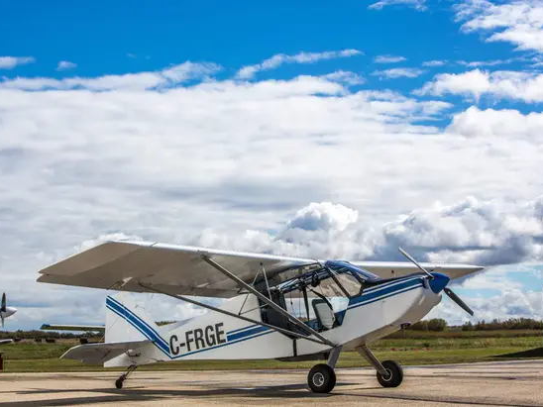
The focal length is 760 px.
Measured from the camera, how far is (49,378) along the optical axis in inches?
886

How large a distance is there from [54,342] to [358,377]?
1939 inches

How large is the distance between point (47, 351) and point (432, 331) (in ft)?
97.8

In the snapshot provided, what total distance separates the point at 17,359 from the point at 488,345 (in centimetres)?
3288

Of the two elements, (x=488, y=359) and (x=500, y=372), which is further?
(x=488, y=359)

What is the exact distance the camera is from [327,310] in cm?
1497

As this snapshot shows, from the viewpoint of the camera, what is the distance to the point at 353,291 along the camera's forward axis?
14717mm

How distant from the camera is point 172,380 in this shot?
21489mm

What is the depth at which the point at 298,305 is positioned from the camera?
50.2 feet

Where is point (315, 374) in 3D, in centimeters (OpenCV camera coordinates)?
(84, 326, 1442)

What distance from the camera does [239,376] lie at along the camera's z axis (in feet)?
78.1

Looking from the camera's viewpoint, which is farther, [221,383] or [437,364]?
[437,364]

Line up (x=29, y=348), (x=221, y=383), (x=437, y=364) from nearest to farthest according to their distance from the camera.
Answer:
(x=221, y=383)
(x=437, y=364)
(x=29, y=348)

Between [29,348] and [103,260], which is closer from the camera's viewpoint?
[103,260]

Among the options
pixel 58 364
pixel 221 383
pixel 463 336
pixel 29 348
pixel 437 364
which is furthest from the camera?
pixel 463 336

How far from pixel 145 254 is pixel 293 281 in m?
3.18

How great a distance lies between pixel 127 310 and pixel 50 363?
21750 mm

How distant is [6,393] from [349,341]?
277 inches

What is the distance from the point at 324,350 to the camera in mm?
14996

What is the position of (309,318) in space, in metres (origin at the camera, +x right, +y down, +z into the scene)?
(0.76, 2.29, 15.13)

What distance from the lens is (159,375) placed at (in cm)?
2559

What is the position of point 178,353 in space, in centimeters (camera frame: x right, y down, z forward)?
(-212, 342, 1734)

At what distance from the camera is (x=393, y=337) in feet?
200
